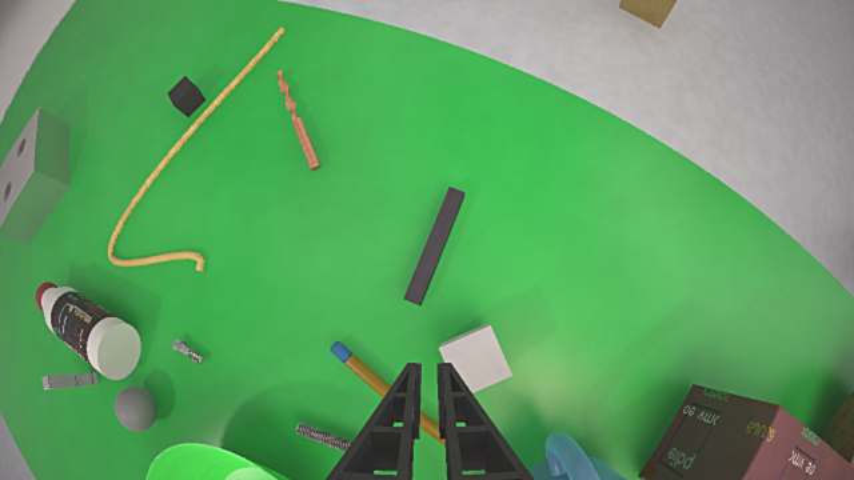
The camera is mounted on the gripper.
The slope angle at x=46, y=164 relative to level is 90°.
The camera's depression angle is 78°.
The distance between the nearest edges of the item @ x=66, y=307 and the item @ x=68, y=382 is 21 millimetres.
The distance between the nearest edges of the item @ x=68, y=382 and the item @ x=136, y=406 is 58 millimetres.
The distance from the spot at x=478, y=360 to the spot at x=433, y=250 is 64 millimetres.
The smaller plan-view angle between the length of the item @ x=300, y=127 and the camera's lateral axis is 64°.
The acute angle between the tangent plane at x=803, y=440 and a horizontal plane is 0°.
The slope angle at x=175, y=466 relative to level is 58°.
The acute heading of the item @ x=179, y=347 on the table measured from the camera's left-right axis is 20°.
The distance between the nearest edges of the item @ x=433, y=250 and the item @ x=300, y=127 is 82 millimetres.
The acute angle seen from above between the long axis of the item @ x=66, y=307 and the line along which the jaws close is 13°.
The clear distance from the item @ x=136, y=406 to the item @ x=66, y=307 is 8 millimetres.
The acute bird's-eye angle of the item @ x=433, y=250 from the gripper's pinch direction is 68°.
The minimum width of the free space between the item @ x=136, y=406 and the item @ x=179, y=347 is 45 millimetres.
